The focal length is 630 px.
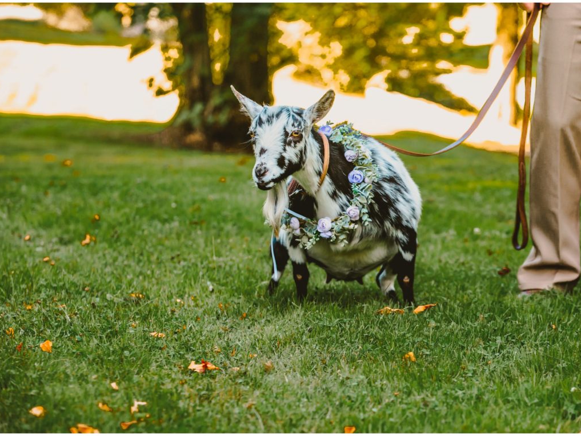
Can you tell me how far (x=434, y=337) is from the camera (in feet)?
12.1

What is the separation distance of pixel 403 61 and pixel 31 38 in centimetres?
2430

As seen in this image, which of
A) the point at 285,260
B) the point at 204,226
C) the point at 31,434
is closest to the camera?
the point at 31,434

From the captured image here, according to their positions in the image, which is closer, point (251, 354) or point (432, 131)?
point (251, 354)

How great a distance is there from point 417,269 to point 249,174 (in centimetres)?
529

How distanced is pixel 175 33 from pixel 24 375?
14885 millimetres

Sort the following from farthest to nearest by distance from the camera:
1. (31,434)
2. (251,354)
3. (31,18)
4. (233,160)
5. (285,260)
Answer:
(31,18) → (233,160) → (285,260) → (251,354) → (31,434)

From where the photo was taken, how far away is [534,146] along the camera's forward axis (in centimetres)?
474

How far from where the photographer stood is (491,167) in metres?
12.9

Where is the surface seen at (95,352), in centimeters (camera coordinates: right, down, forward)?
(-105, 73, 345)

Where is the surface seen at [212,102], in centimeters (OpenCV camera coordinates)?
(-191, -283, 1551)

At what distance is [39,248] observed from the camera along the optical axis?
592 centimetres

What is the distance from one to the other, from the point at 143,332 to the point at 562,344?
2.42m

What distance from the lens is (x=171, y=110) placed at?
25.8 m

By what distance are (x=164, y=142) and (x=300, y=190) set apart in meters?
14.1

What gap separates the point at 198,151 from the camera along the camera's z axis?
1587 cm

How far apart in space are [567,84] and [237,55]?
11040 mm

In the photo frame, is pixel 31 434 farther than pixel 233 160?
No

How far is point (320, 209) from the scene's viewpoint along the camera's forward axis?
3.87 m

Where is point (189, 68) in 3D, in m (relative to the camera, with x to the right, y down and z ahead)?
(-2.52, -3.74, 15.99)

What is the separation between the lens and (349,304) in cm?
430

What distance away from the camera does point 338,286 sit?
5.01 metres
